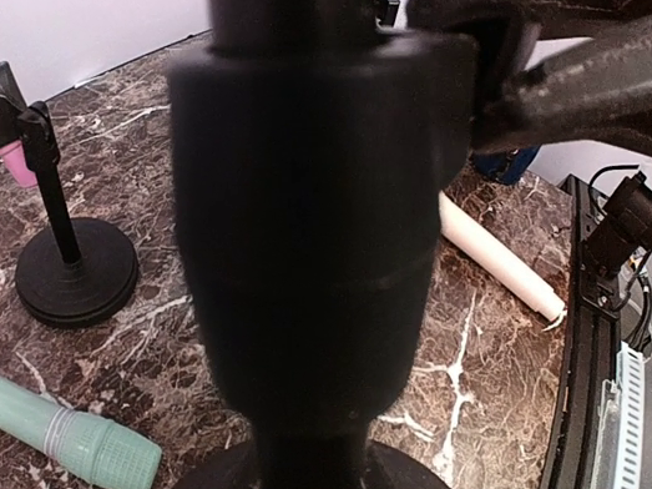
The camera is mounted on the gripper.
Between the spot at x=550, y=472 and the spot at x=459, y=223, which is nearer the lens?
A. the spot at x=459, y=223
B. the spot at x=550, y=472
=> B
quick q: the spot at x=89, y=383 farther from cam than the spot at x=166, y=132?
A. Yes
B. No
=> B
How far away does the spot at x=576, y=337 sit from the point where this was shot?
A. 0.20 metres
B. 0.41 metres
=> B
The spot at x=514, y=236 — depth?
A. 0.88 metres
B. 0.29 metres
C. 0.50 metres
D. 1.53 metres
=> C
i need the depth for the spot at x=162, y=435
A. 0.26 metres
B. 0.45 metres
=> A
